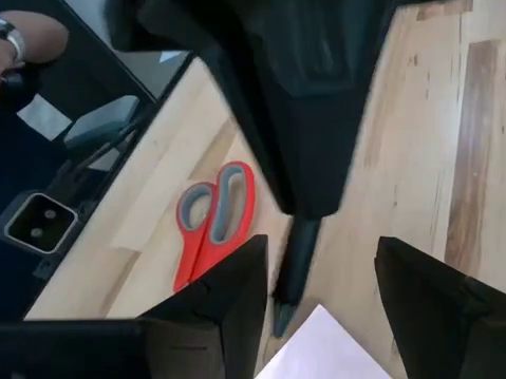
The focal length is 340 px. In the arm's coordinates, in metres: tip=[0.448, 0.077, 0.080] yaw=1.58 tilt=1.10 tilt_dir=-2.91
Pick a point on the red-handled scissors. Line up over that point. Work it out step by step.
Red-handled scissors: at (208, 247)
Spot straight below the gripper: (327, 247)
Gap right in the image ≈ -0.105 m
Gap up in the image ≈ 0.062 m
Image right, in the arm's axes = (cos(yaw), sin(yaw)) = (cos(1.58), sin(1.58)) = (-0.009, 1.000)
Image up, in the arm's axes = (-sin(yaw), cos(yaw)) = (-1.000, -0.009)
Move = gap right × image right + gap up × image up = -0.105 × (-0.009, 1.000) + 0.062 × (-1.000, -0.009) = (-0.061, -0.106) m
New position = tip + move = (0.448, 0.077) + (-0.061, -0.106) = (0.387, -0.029) m
Distance to move = √((-0.061)² + (-0.106)²) = 0.122 m
Already lined up (within 0.02 m)? 0.122 ≥ 0.02, so no
